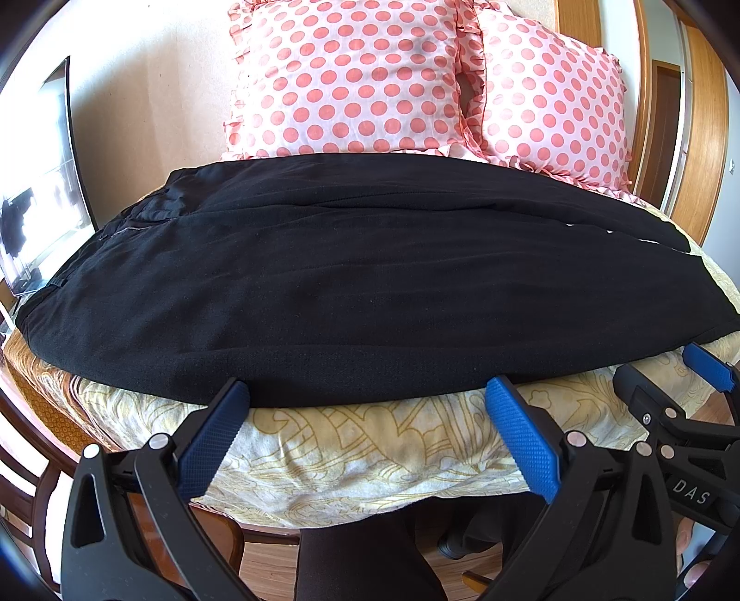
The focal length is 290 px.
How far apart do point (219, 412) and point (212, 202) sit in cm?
24.8

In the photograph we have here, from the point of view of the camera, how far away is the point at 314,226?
0.695 feet

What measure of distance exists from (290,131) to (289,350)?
44.3 cm

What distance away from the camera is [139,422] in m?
0.097

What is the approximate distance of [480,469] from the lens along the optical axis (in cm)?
10.6

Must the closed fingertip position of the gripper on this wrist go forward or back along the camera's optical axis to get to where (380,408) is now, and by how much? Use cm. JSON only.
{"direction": "back", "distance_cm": 2.5}

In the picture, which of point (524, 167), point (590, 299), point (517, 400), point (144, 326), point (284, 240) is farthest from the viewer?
point (524, 167)

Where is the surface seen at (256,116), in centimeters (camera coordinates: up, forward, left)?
(33.2, 39.8, 20.1)

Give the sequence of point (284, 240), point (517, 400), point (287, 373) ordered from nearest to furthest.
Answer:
point (517, 400) → point (287, 373) → point (284, 240)

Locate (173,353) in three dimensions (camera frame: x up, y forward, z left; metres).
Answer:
(-0.025, 0.114, 0.096)

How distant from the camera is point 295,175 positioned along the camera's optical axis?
0.307 meters

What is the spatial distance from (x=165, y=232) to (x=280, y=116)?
314 millimetres

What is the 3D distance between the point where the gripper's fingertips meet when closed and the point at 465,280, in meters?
0.082

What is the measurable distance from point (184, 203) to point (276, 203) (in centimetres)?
13.4

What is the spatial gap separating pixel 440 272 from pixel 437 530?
2.198ft

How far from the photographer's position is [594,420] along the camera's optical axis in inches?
3.78

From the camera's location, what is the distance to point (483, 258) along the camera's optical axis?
7.04 inches

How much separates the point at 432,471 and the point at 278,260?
0.152 m

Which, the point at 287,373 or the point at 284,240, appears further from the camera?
the point at 284,240

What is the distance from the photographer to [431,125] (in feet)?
1.351

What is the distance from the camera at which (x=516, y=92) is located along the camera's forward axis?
365mm

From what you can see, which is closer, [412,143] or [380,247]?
[380,247]

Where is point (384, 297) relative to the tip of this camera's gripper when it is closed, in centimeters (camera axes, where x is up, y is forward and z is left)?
(3.7, 2.2, -0.9)

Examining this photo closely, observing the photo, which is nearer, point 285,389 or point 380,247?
point 285,389

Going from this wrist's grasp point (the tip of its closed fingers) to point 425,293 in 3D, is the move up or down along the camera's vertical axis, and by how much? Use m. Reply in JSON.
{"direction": "up", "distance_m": 0.040}

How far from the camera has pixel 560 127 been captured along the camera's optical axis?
363mm

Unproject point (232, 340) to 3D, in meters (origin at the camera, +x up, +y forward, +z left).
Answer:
(-0.018, 0.127, 0.067)
